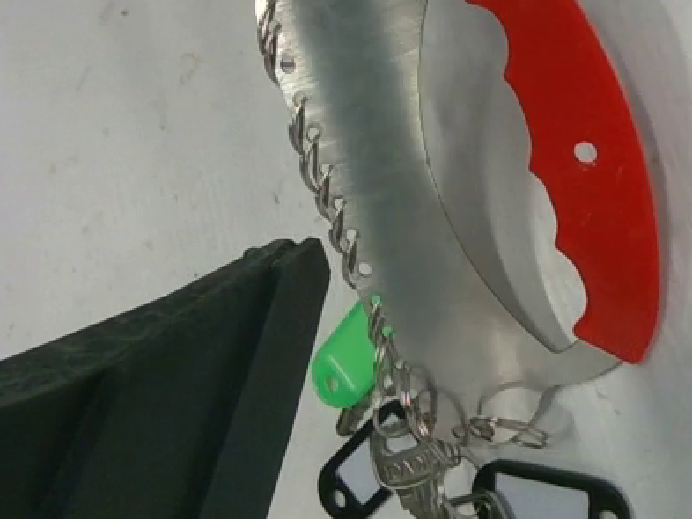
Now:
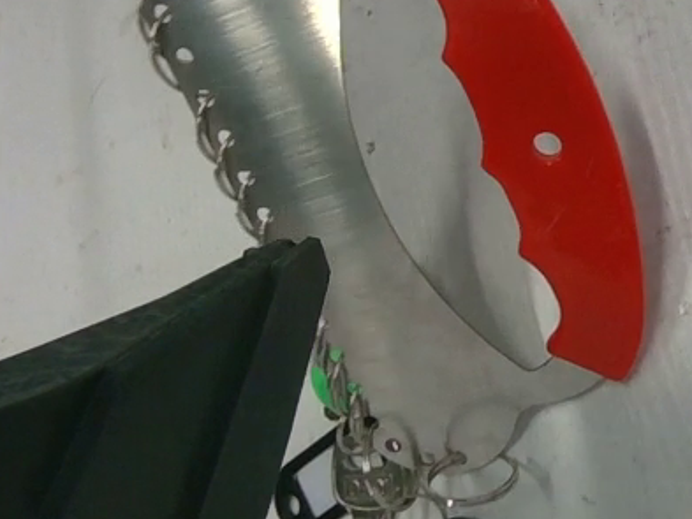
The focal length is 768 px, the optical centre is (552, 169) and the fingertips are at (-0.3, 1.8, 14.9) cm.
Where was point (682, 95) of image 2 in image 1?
[659, 48]
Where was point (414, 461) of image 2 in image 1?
[459, 425]
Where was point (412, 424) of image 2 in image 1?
[456, 396]
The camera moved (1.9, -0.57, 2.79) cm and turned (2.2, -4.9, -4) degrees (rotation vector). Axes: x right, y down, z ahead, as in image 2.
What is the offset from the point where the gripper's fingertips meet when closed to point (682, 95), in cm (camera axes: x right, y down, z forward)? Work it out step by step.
In image 1: (659, 48)
Lens distortion: small
Corrected for the turn = (659, 48) rotated by (-2.2, 4.9, 4) degrees = (733, 86)
Shift in x = 733 − 682 = 51 px
Pixels from centre = 733 − 552 = 181 px
Depth = (focal length × move right − pixels from centre × move ahead) ÷ shift = (768 × 1.9 − 181 × 2.79) ÷ 51 = (1459.2 − 504.99) ÷ 51 = 954.21 ÷ 51 = 18.7 cm
Right of the camera = (x − centre x) × depth ÷ focal length = (682 − 552) × 18.7 ÷ 768 = 3.2 cm
Down from the camera = (y − centre y) × depth ÷ focal length = (95 − 169) × 18.7 ÷ 768 = -1.8 cm
Offset = (right, down, depth) − fingertips = (3.2, -1.8, 18.7) − (-0.3, 1.8, 14.9) = (3.5, -3.6, 3.8) cm
Between the fingers? no
